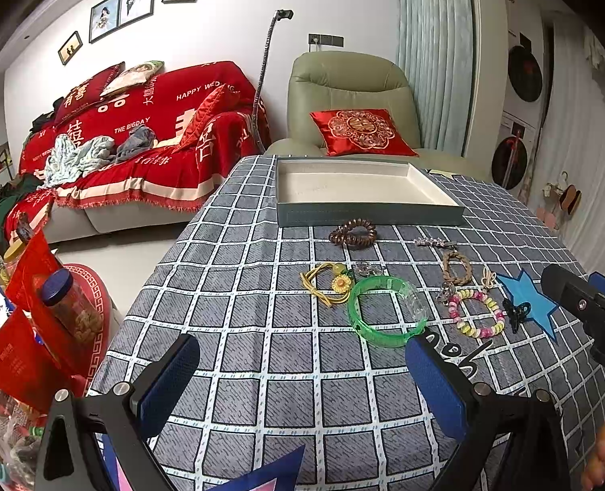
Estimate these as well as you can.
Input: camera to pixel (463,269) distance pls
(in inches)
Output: roughly 10.2 inches
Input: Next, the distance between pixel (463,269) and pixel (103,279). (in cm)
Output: roughly 144.4 centimeters
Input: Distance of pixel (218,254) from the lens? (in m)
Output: roughly 0.284 meters
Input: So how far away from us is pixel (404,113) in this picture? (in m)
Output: roughly 1.224 meters
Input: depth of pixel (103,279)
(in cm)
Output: roughly 98.4 centimeters
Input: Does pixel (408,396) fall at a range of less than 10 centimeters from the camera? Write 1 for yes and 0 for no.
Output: 0
